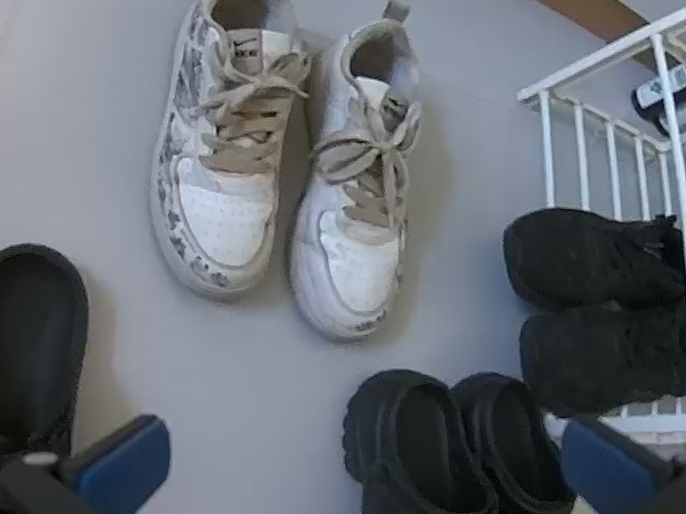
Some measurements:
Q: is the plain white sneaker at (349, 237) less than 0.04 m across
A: No.
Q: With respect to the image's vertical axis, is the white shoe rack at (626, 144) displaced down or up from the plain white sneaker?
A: Up.
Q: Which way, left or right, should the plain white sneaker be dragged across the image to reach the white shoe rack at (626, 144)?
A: Right.
